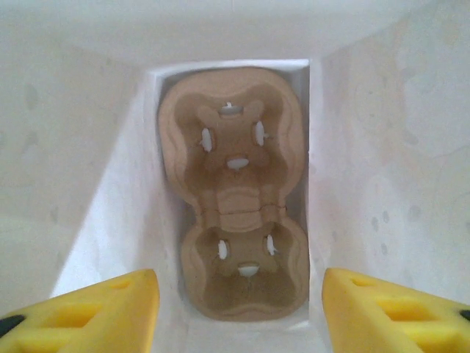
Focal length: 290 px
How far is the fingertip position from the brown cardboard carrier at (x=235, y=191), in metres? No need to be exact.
0.14
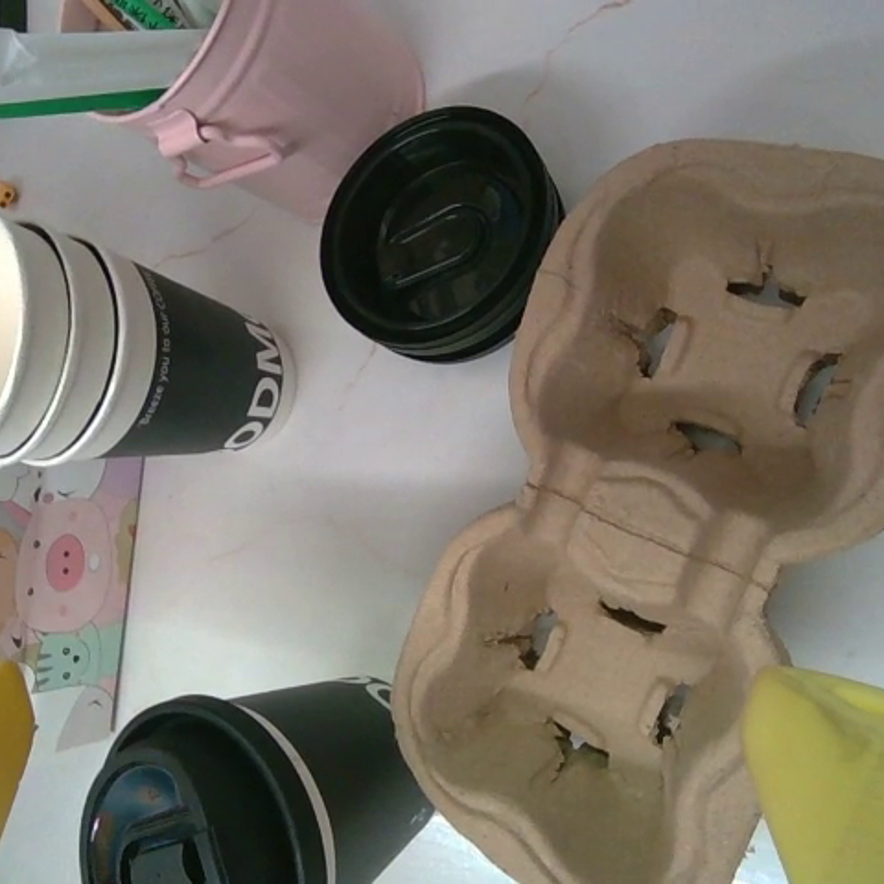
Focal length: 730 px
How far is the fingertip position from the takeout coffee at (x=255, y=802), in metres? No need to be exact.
0.12
